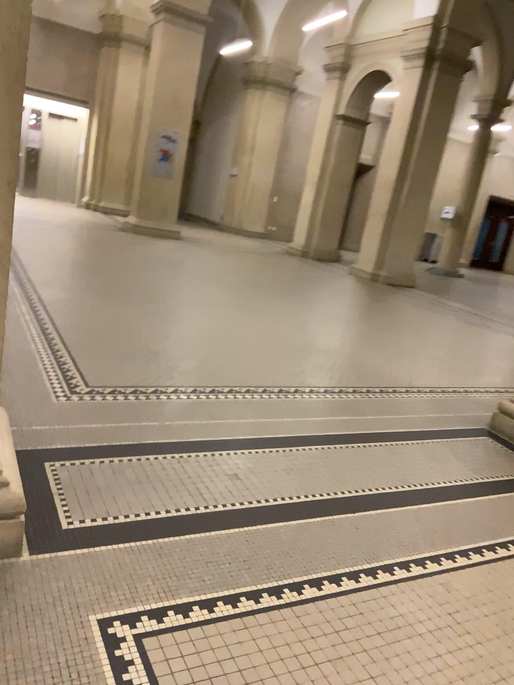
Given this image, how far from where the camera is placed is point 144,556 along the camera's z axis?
1868 millimetres

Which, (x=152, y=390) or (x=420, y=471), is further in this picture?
(x=152, y=390)

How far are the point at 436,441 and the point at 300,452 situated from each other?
986 millimetres

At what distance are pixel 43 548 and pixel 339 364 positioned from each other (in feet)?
10.1

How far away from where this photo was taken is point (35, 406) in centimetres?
280

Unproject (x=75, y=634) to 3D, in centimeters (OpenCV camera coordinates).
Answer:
(-48, 80, 152)

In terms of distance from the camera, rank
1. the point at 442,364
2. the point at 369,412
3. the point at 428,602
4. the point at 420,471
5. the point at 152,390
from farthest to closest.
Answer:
the point at 442,364
the point at 369,412
the point at 152,390
the point at 420,471
the point at 428,602

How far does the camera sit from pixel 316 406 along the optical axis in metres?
3.55

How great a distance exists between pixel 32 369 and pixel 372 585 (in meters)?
2.23

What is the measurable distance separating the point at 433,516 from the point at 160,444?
127cm

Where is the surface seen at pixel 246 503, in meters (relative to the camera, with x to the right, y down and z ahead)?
(-0.04, 0.69, 2.33)

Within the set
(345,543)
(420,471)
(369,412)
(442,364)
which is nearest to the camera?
(345,543)

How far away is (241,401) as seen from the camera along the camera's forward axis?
11.2ft

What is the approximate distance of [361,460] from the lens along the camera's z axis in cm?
296

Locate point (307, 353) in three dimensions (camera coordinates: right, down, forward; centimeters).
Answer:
(42, 15, 468)

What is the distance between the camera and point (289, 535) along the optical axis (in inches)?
85.2

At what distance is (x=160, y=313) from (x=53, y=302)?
884mm

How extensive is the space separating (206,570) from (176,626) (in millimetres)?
273

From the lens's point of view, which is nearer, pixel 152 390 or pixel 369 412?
pixel 152 390

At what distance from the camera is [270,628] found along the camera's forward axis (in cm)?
167

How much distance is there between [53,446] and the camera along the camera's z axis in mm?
2455

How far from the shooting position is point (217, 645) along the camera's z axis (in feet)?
5.17
